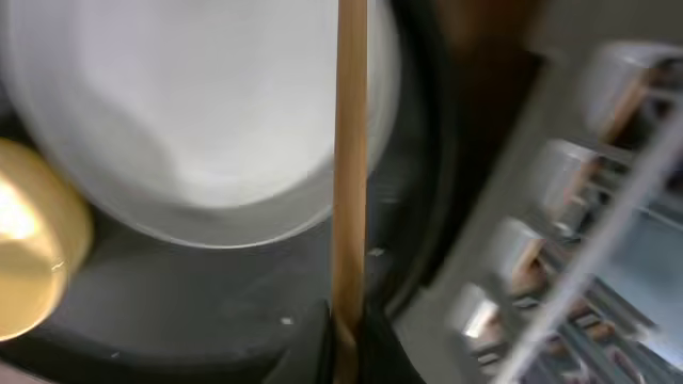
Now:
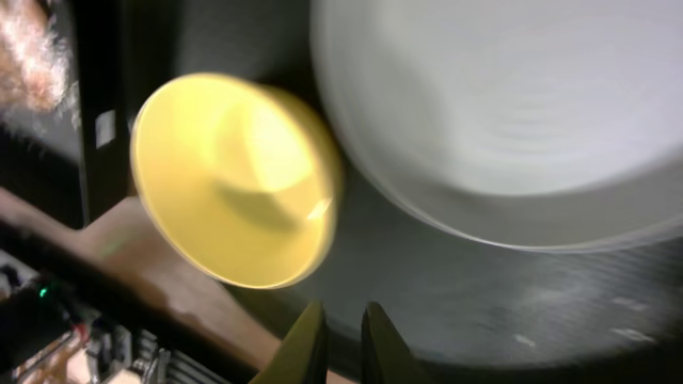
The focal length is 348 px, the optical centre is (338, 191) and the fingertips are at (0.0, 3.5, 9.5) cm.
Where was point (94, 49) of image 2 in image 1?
out of view
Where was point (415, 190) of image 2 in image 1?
[157, 219]
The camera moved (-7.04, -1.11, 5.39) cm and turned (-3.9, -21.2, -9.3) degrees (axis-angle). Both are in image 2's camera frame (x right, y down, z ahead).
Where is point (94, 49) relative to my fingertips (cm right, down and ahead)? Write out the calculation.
In image 1: out of view, so can't triangulate
Depth ≈ 20.0 cm
Right of the camera ≈ -14.2 cm
Down from the camera ≈ -8.3 cm
Offset = (right, down, depth) − fingertips = (-14.2, -8.3, 20.0) − (0.0, 3.5, 9.5) = (-14.2, -11.8, 10.5) cm
Would the fingertips close on that exact spot? no
